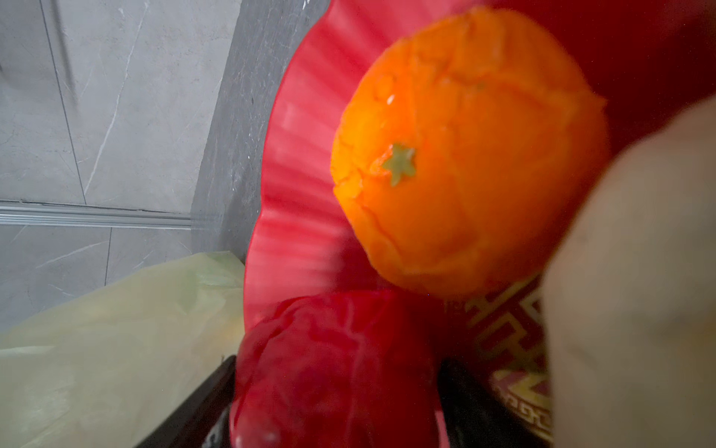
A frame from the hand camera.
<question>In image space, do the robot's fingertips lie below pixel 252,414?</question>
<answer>no</answer>
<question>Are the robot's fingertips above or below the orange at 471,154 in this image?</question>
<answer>below</answer>
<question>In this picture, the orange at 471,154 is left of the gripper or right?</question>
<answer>right</answer>
